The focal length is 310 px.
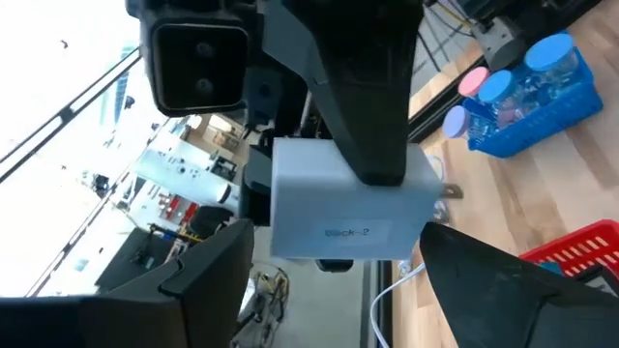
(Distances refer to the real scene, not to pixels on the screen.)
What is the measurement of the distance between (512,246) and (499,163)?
0.138 meters

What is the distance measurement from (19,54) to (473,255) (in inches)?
158.70

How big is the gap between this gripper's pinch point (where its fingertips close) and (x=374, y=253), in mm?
15

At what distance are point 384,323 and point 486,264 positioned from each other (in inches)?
19.15

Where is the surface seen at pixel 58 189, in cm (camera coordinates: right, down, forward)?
(-281.0, 14.3, 342.9)

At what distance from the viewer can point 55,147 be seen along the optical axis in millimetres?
3394

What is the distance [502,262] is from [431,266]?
2.8cm

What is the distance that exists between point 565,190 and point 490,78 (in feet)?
0.576

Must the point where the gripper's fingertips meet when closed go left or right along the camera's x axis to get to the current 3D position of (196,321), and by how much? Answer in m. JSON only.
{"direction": "left", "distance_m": 0.034}

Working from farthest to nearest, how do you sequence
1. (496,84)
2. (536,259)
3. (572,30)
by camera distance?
1. (572,30)
2. (496,84)
3. (536,259)

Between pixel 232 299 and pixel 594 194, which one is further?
pixel 594 194

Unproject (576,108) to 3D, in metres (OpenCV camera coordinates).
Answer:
(0.311, -0.080, 0.364)

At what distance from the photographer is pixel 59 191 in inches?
135.39

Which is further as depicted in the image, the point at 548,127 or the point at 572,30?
the point at 572,30

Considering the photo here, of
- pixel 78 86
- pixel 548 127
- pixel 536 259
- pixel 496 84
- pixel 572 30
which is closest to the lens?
pixel 536 259

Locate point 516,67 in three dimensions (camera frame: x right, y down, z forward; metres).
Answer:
(0.301, -0.162, 0.456)

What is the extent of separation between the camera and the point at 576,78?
0.361 metres

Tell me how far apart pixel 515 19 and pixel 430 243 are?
0.547m

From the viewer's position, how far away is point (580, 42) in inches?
17.71

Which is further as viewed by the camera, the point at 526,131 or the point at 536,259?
the point at 526,131

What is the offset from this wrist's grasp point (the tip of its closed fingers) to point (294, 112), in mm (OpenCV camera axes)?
(-19, -51, 46)

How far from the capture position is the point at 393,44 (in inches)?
4.13

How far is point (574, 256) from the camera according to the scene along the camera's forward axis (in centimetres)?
29.6

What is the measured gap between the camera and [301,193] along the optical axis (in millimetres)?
97

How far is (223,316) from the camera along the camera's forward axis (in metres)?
0.080

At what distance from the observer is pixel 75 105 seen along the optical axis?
3449mm

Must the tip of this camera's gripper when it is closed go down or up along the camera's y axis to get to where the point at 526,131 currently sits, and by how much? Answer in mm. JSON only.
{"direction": "up", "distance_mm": 77}
